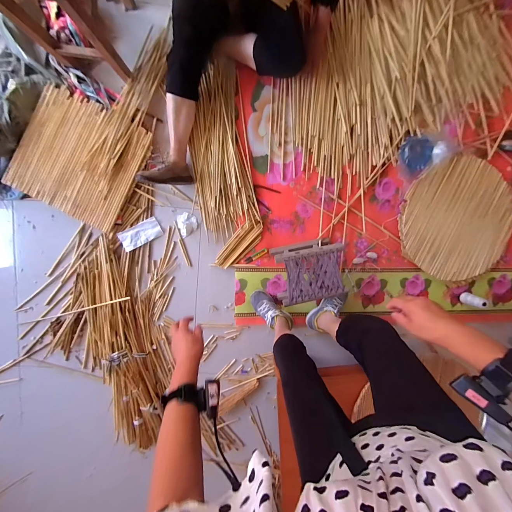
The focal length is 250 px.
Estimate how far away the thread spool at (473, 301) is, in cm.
116.1
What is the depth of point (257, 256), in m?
1.125
